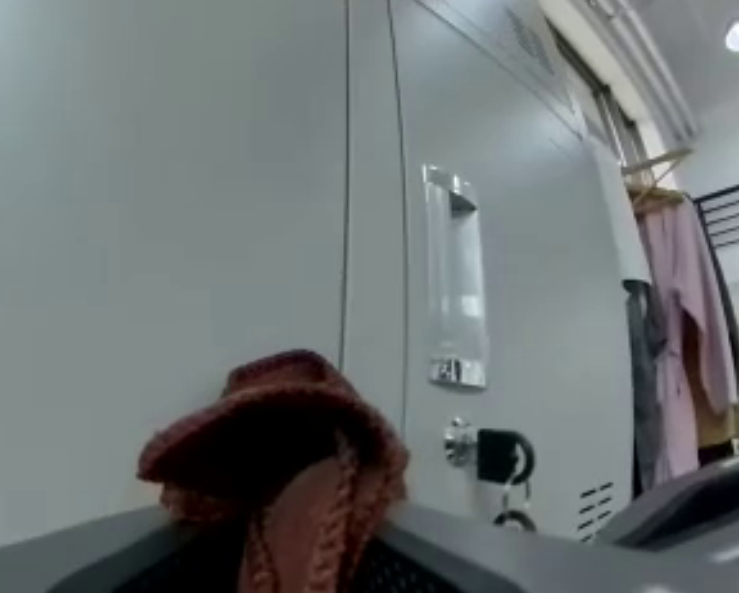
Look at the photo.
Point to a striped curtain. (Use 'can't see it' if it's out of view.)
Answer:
can't see it
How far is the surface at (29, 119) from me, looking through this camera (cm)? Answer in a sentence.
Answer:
The distance between the lens and the surface at (29, 119) is 8.1cm.
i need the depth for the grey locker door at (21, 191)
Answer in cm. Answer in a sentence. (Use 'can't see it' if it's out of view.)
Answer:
Looking through the camera, the grey locker door at (21, 191) is about 7.9cm away.
